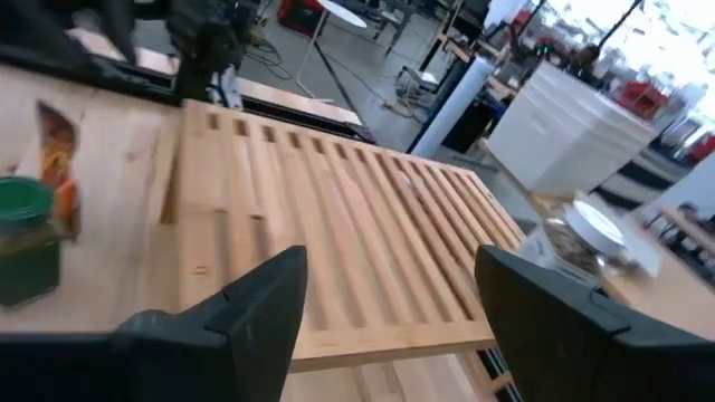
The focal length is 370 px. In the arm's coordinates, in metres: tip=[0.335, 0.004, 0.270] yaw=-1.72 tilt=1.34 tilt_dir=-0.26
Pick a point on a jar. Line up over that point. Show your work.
Jar: at (28, 232)
Where the gripper would land: below the image
Offset right in the image ≈ -0.184 m
Offset up in the image ≈ 0.117 m
Image right, in the arm's axes = (cos(yaw), sin(yaw)) = (cos(-1.72), sin(-1.72)) = (-0.149, -0.989)
Image up, in the arm's axes = (-sin(yaw), cos(yaw)) = (0.989, -0.149)
Move = offset right × image right + offset up × image up = -0.184 × (-0.149, -0.989) + 0.117 × (0.989, -0.149) = (0.143, 0.165) m
New position = tip + move = (0.335, 0.004) + (0.143, 0.165) = (0.478, 0.169) m
Length of the move = √(0.143² + 0.165²) = 0.218 m
Lined up before moving (within 0.02 m)? 0.218 ≥ 0.02, so no
